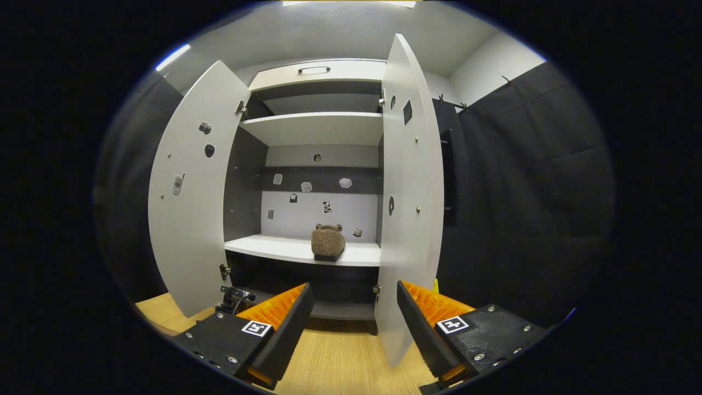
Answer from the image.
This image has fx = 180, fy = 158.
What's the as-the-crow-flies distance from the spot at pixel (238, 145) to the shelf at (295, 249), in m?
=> ~0.44 meters
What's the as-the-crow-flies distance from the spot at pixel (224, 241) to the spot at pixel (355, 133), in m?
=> ~0.59 meters
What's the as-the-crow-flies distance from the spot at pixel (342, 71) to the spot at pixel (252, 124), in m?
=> ~0.36 meters
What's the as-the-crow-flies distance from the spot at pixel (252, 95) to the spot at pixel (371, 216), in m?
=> ~0.72 meters
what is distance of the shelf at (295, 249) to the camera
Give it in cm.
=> ~49 centimeters
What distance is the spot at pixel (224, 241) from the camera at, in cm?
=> ~43 centimeters
